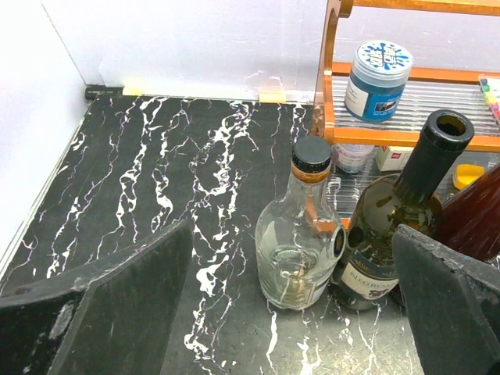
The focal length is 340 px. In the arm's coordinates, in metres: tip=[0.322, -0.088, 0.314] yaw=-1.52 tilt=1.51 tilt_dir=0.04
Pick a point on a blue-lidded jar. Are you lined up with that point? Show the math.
Blue-lidded jar: pixel (383, 60)
Where the gripper would land, going straight down: (273, 359)
Gap right in the image ≈ 0.103 m
Gap up in the image ≈ 0.252 m
Image right, in the arm's axes = (cos(yaw), sin(yaw)) = (cos(-1.52), sin(-1.52)) = (0.051, -0.999)
Image up, in the arm's axes = (-sin(yaw), cos(yaw)) = (0.999, 0.051)
Move = gap right · image right + gap up · image up = 0.103 · (0.051, -0.999) + 0.252 · (0.999, 0.051) = (0.257, -0.090) m
Goal = tip + move = (0.322, -0.088) + (0.257, -0.090) = (0.579, -0.178) m
Length of the move = √(0.257² + (-0.090)²) = 0.272 m
Lined up (within 0.02 m)? 0.272 ≥ 0.02, so no
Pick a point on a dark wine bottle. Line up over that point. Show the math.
Dark wine bottle: pixel (484, 211)
Where the gripper would land, going straight down: (273, 359)
Gap right in the image ≈ 0.166 m
Gap up in the image ≈ 0.076 m
Image right, in the arm's axes = (cos(yaw), sin(yaw)) = (cos(-1.52), sin(-1.52)) = (0.051, -0.999)
Image up, in the arm's axes = (-sin(yaw), cos(yaw)) = (0.999, 0.051)
Move = gap right · image right + gap up · image up = 0.166 · (0.051, -0.999) + 0.076 · (0.999, 0.051) = (0.084, -0.162) m
Goal = tip + move = (0.322, -0.088) + (0.084, -0.162) = (0.406, -0.250) m
Length of the move = √(0.084² + (-0.162)²) = 0.182 m
Lined up to begin with (within 0.02 m)? 0.182 ≥ 0.02, so no
